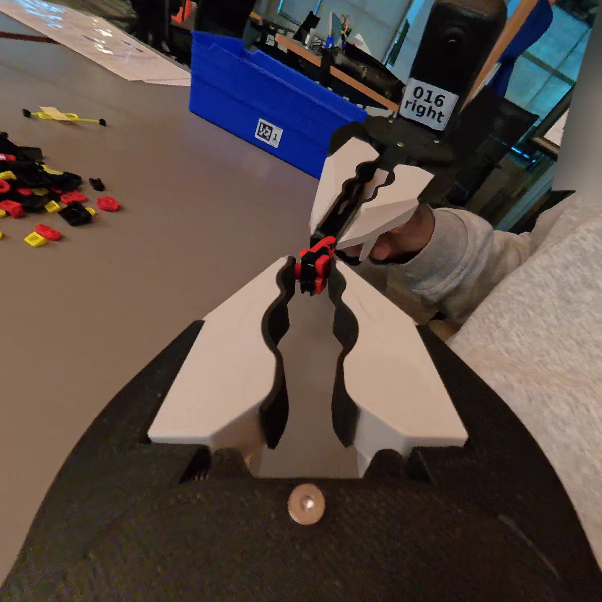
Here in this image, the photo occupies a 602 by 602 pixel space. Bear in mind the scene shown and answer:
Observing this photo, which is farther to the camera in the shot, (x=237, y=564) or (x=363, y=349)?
(x=363, y=349)

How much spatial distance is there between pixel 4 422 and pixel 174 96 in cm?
55.6

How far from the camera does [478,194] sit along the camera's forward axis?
396.5cm

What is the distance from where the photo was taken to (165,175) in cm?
33.9

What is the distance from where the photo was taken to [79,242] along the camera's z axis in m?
0.23

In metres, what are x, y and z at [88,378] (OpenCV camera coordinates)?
(-0.112, 0.040, 0.170)

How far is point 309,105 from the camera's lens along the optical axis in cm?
45.2

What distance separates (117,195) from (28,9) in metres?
0.54

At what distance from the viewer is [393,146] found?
0.22 metres

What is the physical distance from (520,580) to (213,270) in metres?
0.25

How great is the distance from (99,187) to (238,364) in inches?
10.91

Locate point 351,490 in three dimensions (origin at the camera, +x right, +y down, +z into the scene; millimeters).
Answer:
(9, 31, 53)

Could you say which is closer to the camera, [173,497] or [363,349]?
[173,497]

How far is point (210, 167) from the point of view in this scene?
0.40 m

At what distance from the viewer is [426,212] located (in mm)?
279

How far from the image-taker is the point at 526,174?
394.0cm

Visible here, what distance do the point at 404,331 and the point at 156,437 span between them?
68 millimetres

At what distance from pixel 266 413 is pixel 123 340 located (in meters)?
0.16

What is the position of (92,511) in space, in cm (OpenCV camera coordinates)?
(-3.5, 3.5, 5.5)

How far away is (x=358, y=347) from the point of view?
0.282ft
